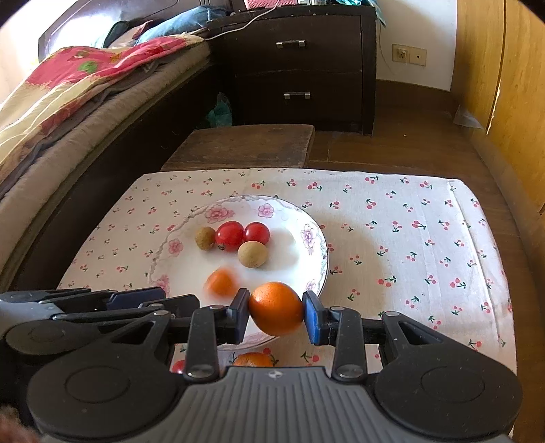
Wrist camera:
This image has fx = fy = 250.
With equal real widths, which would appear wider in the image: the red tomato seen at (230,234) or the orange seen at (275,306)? the orange
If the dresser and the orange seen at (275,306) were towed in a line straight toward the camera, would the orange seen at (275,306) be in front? yes
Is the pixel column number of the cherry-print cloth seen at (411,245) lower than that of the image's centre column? no
